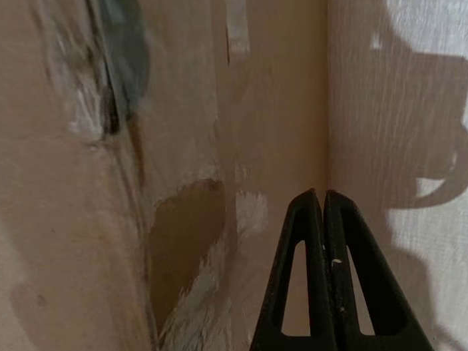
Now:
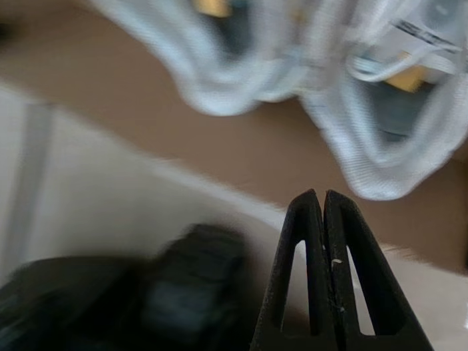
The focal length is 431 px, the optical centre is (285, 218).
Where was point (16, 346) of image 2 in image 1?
out of view
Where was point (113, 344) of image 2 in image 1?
out of view
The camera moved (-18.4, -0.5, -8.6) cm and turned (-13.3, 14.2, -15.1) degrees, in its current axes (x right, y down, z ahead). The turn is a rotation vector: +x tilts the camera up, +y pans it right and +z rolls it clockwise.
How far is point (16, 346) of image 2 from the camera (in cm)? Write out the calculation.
Same point in image 1: out of view, so can't triangulate
Depth by eye: about 27.2 cm
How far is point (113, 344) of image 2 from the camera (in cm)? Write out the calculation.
Same point in image 1: out of view, so can't triangulate
Depth by eye: about 31.0 cm
